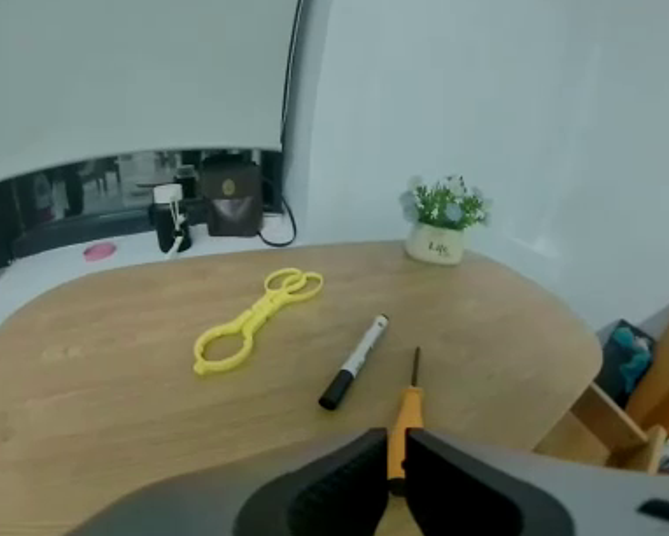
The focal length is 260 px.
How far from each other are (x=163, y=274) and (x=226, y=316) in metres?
0.17

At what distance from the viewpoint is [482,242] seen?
1.03 m

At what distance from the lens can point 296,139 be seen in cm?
68.4

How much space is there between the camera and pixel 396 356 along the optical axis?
276 mm

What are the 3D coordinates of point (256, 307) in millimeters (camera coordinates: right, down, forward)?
(-99, 48, 335)

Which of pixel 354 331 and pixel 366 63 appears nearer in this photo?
pixel 354 331

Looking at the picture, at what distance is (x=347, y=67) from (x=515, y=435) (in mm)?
744

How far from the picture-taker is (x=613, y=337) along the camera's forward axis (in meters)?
0.57

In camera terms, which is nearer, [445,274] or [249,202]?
[445,274]

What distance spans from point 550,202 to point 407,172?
2.517 ft

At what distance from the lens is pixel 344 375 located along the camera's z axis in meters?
0.23

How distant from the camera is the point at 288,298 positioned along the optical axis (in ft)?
1.19

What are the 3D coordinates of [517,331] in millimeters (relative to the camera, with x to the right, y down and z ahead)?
(266, 92, 320)

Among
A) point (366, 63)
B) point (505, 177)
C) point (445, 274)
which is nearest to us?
point (445, 274)

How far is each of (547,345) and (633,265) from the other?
0.92 metres

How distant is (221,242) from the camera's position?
73.7cm

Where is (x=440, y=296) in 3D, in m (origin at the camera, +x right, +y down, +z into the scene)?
(0.171, 0.046, 0.403)

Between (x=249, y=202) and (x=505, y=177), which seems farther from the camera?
(x=505, y=177)

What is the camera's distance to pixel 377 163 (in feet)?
2.27

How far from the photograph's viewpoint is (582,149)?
76.6cm

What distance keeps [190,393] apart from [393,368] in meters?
0.20

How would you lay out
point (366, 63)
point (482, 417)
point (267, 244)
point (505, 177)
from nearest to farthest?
point (482, 417)
point (366, 63)
point (267, 244)
point (505, 177)

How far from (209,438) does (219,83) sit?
729 millimetres
